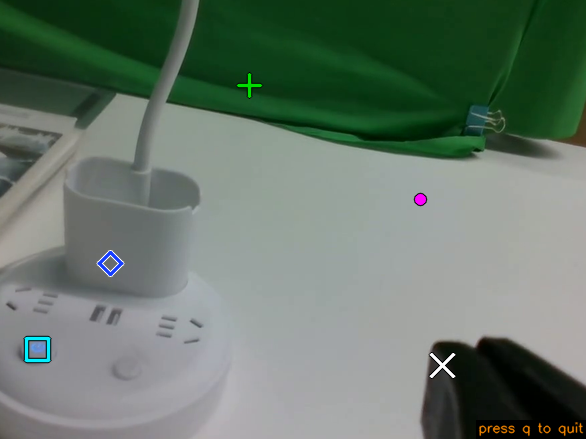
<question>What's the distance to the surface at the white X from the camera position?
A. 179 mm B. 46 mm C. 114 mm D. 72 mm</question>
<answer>C</answer>
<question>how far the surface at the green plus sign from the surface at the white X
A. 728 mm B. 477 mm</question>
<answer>B</answer>
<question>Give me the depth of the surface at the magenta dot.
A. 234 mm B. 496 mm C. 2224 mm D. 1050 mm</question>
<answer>B</answer>
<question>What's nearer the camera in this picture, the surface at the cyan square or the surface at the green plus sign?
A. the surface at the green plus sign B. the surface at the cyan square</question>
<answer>B</answer>
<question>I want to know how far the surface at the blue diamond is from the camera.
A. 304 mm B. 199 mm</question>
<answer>A</answer>
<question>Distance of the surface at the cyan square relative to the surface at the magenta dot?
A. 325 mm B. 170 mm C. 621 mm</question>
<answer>A</answer>
